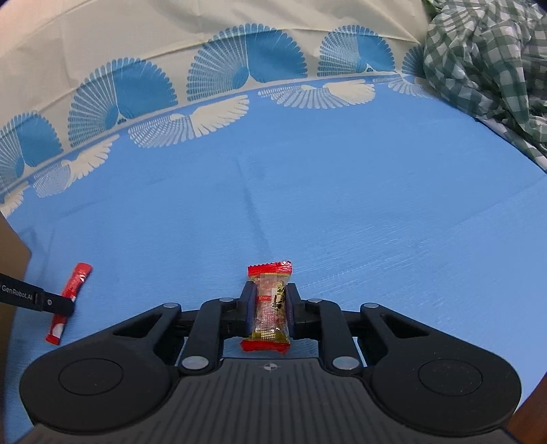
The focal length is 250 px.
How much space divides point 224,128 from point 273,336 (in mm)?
384

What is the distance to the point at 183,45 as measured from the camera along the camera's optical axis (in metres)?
0.42

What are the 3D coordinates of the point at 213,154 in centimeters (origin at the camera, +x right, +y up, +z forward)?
(-8.5, 10.9, 35.9)

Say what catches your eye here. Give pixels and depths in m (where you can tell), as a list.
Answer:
- blue cloth (342, 212): 0.246 m
- green checked cloth (489, 61)

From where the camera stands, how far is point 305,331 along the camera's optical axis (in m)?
0.09

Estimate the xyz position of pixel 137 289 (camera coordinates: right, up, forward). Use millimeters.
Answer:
(-124, -56, 209)

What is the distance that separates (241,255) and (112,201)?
231 millimetres

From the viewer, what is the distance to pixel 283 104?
1.531 ft

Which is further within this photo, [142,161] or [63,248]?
[142,161]

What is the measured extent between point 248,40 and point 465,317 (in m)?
0.59

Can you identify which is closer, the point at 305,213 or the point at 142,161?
the point at 305,213

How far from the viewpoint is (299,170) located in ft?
0.99

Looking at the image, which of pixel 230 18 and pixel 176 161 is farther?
pixel 230 18

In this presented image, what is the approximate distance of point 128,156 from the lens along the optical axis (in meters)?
0.41

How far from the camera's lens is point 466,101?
0.40 meters

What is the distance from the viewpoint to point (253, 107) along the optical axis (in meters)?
0.47

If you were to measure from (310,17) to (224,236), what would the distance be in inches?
21.82

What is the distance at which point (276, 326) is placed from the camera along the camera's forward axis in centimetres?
12.2
